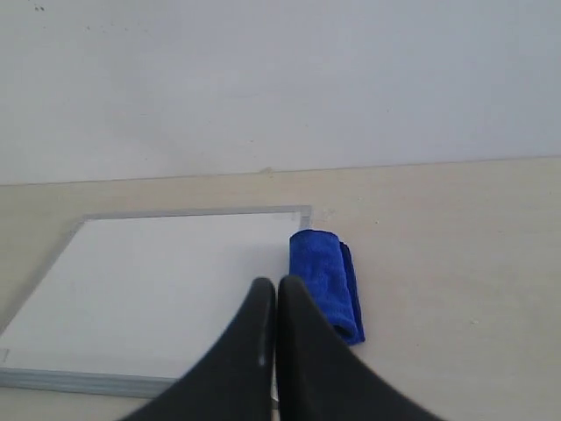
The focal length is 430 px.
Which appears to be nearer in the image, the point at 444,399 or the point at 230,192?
the point at 444,399

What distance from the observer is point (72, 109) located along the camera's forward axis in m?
0.75

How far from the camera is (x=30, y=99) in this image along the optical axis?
2.451 feet

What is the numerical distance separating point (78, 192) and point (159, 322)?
0.41 meters

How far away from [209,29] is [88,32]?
0.19 metres

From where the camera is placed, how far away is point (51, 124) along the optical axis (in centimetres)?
77.6

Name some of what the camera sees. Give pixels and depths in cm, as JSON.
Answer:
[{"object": "blue cloth", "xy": [326, 281], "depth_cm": 51.0}, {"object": "whiteboard", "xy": [158, 289], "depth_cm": 59.0}]

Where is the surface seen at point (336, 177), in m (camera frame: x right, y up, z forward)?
(0.095, 0.025, 0.719)

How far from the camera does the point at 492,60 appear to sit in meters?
0.58

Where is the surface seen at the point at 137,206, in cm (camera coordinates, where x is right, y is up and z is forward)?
(-25.0, -2.5, 76.1)

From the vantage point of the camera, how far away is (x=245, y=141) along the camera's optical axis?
734mm

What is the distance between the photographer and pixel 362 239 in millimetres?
596

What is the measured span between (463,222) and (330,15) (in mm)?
328

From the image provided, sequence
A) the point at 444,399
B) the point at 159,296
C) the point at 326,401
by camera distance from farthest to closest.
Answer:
1. the point at 159,296
2. the point at 444,399
3. the point at 326,401

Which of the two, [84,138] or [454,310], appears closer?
[454,310]

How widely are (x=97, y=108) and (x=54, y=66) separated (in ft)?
0.29

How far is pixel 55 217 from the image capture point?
0.78 meters

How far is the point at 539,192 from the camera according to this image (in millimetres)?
602
